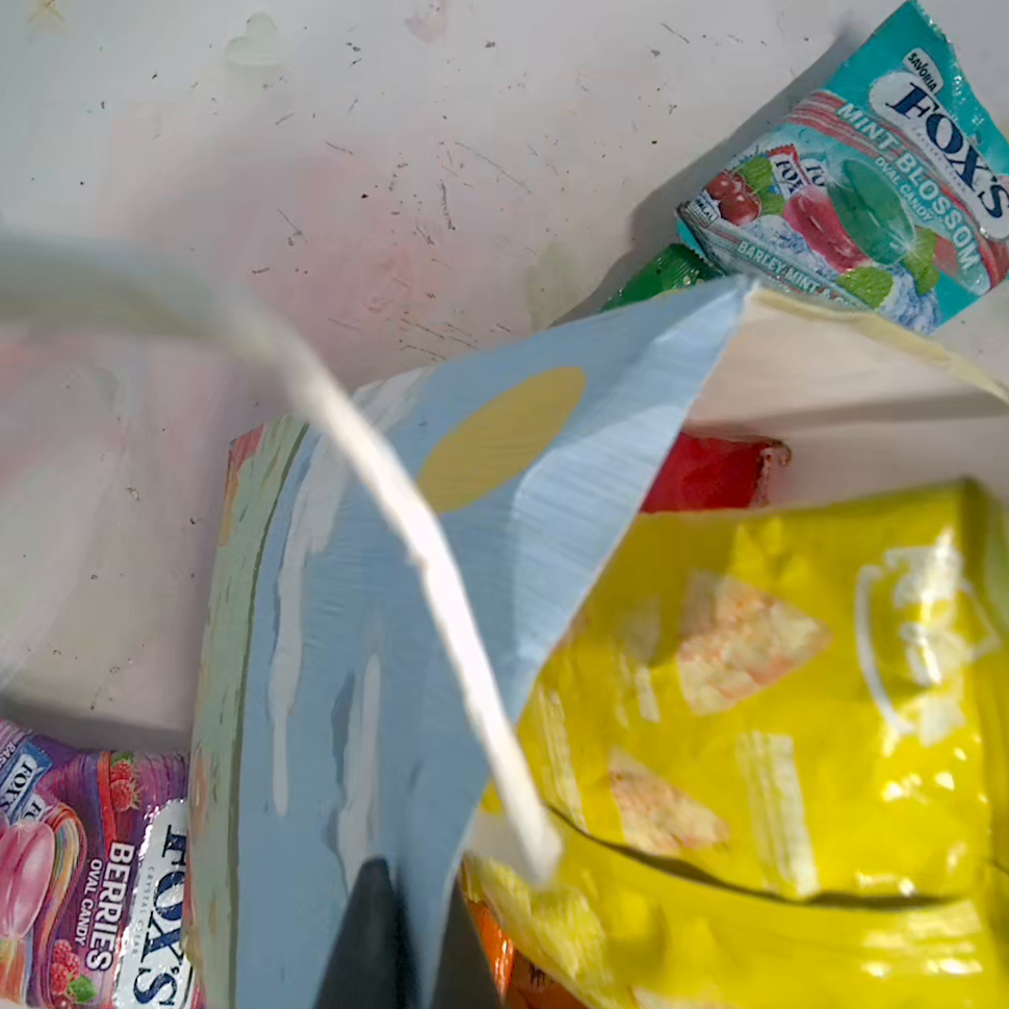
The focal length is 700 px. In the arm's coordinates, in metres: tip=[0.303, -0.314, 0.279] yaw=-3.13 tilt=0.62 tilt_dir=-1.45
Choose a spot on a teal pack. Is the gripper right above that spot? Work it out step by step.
Teal pack: pixel (881, 206)
Going straight down, the gripper lands at: (431, 671)
Gap right in the picture ≈ 0.217 m
Gap up in the picture ≈ 0.206 m
Picture right, in the arm's axes = (cos(yaw), sin(yaw)) = (cos(-3.13), sin(-3.13)) = (-1.000, -0.012)
Picture up, in the arm's axes = (-sin(yaw), cos(yaw)) = (0.012, -1.000)
Move = gap right × picture right + gap up × picture up = 0.217 × (-1.000, -0.012) + 0.206 × (0.012, -1.000) = (-0.215, -0.209) m
New position = tip + move = (0.303, -0.314) + (-0.215, -0.209) = (0.088, -0.523) m
Length of the move = √((-0.215)² + (-0.209)²) = 0.300 m
Lined up (within 0.02 m)? 0.300 ≥ 0.02, so no
